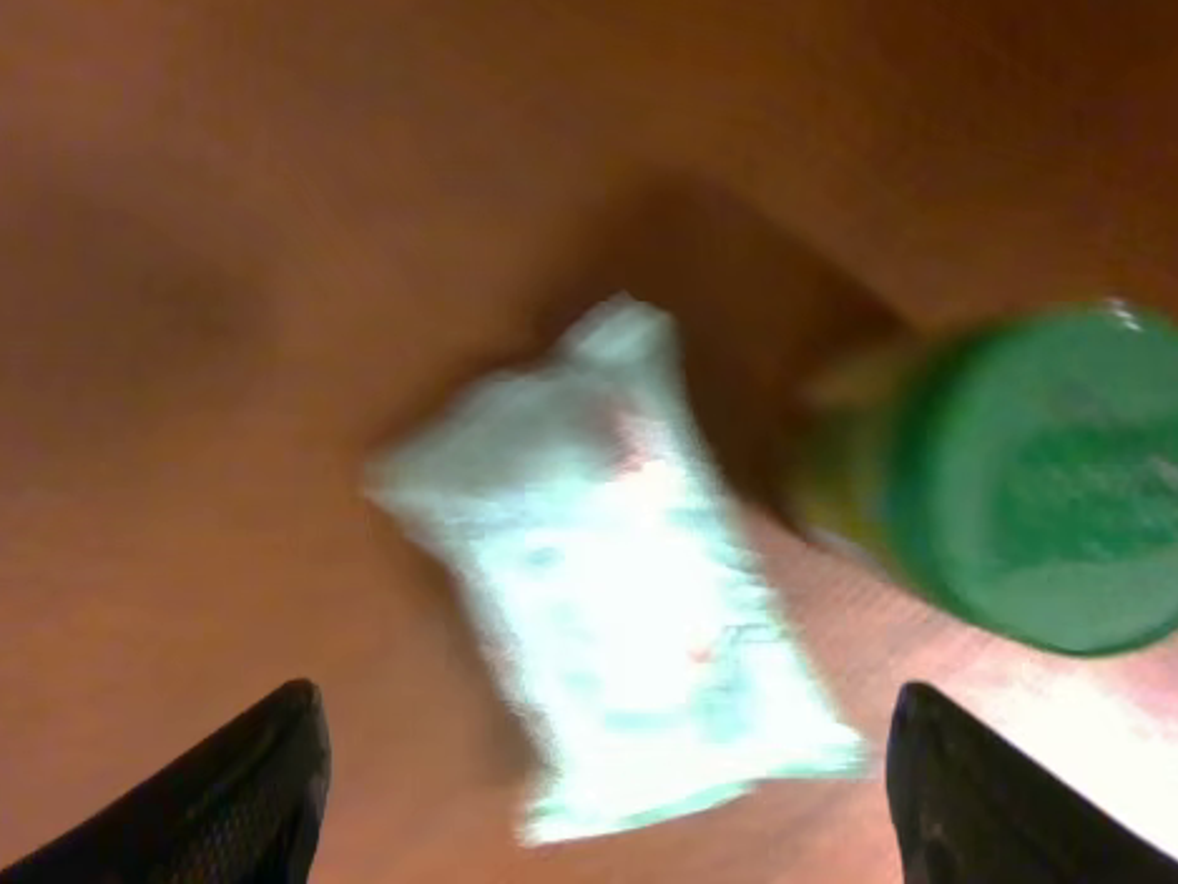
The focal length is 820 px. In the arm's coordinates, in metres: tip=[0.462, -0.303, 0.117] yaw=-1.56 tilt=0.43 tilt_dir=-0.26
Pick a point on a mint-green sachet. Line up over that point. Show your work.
Mint-green sachet: at (551, 490)
Going straight down, the gripper lands at: (550, 576)
Offset right in the picture ~ 0.000 m
Offset up in the picture ~ 0.019 m
Picture right, in the arm's axes = (cos(yaw), sin(yaw)) = (cos(-1.56), sin(-1.56)) = (0.011, -1.000)
Picture up, in the arm's axes = (-sin(yaw), cos(yaw)) = (1.000, 0.011)
Move = offset right * picture right + offset up * picture up = 0.000 * (0.011, -1.000) + 0.019 * (1.000, 0.011) = (0.019, 0.000) m
Target = tip + move = (0.462, -0.303) + (0.019, 0.000) = (0.481, -0.303) m
Length of the move = sqrt(0.019**2 + 0.000**2) = 0.019 m
Lined up to begin with (within 0.02 m)? 0.019 < 0.02, so yes
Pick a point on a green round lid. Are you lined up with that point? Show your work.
Green round lid: at (1076, 443)
Going straight down, the gripper lands at: (550, 576)
Offset right in the picture ~ 0.089 m
Offset up in the picture ~ 0.032 m
Picture right, in the arm's axes = (cos(yaw), sin(yaw)) = (cos(-1.56), sin(-1.56)) = (0.011, -1.000)
Picture up, in the arm's axes = (-sin(yaw), cos(yaw)) = (1.000, 0.011)
Move = offset right * picture right + offset up * picture up = 0.089 * (0.011, -1.000) + 0.032 * (1.000, 0.011) = (0.033, -0.089) m
Target = tip + move = (0.462, -0.303) + (0.033, -0.089) = (0.495, -0.392) m
Length of the move = sqrt(0.033**2 + (-0.089)**2) = 0.095 m
Lined up (within 0.02 m)? 0.095 >= 0.02, so no
